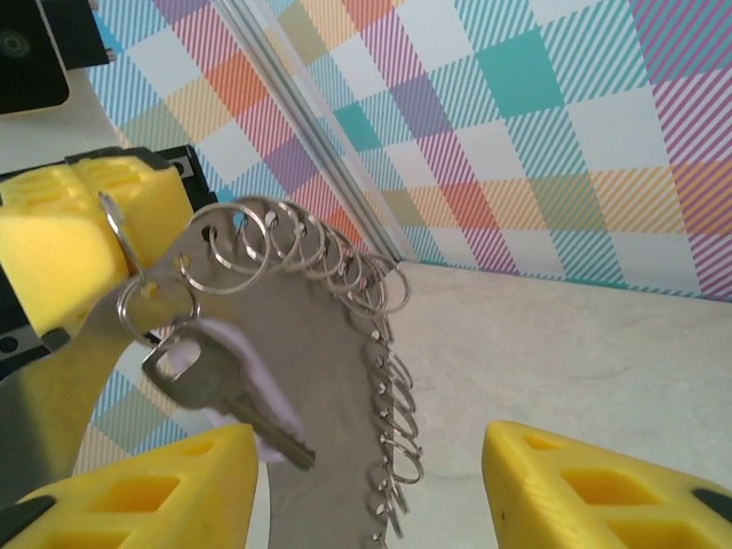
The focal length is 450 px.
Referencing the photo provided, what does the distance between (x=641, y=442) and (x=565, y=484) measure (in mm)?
449

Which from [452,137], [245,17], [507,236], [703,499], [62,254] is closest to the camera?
[703,499]

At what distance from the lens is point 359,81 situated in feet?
2.34

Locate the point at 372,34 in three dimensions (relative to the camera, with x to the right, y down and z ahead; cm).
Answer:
(1.6, -33.9, 62.7)

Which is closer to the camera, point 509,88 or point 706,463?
point 706,463

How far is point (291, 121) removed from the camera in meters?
0.88

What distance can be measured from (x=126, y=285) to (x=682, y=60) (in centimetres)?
48.1

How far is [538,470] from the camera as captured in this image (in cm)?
6.8

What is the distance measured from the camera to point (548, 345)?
0.58m

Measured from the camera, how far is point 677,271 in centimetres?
53.0

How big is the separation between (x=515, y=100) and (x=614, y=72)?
118mm

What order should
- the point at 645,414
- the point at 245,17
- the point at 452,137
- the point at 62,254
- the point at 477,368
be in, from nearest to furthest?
the point at 62,254
the point at 645,414
the point at 477,368
the point at 452,137
the point at 245,17

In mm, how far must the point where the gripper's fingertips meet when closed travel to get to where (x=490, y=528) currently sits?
420

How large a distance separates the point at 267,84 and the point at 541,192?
0.55 m

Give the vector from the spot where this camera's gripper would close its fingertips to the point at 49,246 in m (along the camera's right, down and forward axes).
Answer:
(-0.073, -0.042, 0.010)

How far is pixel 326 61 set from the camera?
2.418 ft

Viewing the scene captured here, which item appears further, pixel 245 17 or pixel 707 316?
pixel 245 17

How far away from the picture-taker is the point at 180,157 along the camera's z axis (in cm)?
19.6

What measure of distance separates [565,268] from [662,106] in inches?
11.16

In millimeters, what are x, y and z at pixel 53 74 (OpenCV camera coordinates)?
(-109, -71, 157)

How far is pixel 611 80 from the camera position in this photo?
442 mm

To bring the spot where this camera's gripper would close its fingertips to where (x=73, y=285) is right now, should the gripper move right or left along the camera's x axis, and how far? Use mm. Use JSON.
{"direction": "left", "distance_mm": 69}

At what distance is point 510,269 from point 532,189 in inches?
7.26

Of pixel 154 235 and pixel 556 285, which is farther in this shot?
pixel 556 285

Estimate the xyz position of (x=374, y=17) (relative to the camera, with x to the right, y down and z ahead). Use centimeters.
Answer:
(1.9, -34.9, 60.3)

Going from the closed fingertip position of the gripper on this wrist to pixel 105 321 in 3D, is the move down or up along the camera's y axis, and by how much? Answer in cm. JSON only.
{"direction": "up", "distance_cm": 2.3}

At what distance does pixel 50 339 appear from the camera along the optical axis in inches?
4.37
